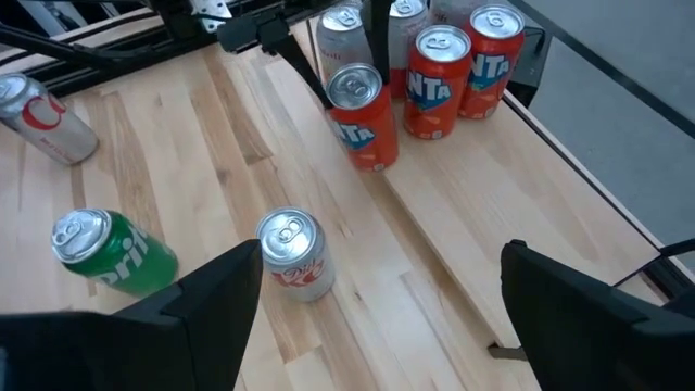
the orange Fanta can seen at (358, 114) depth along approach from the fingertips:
9.7 in
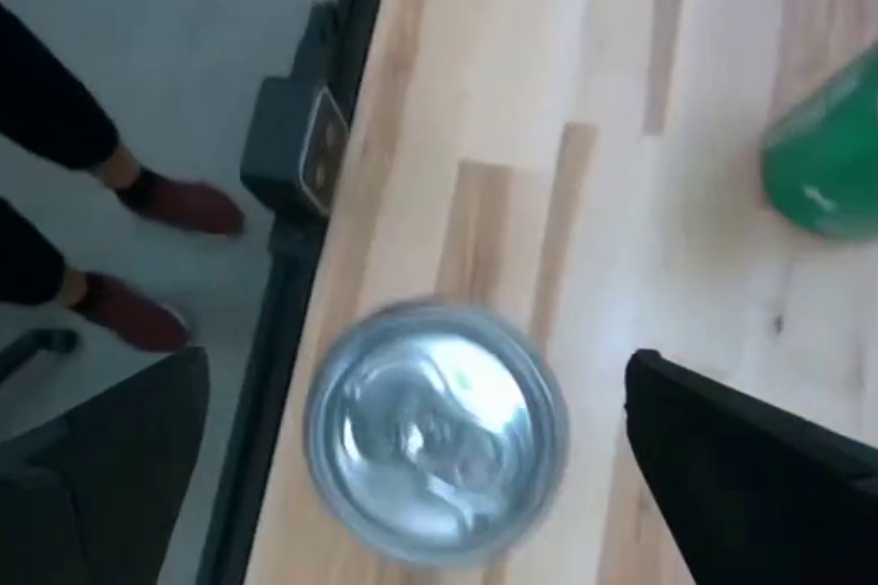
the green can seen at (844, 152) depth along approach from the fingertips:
4.1 in
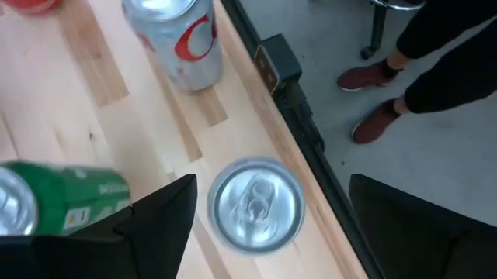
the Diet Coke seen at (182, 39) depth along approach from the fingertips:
4.2 in
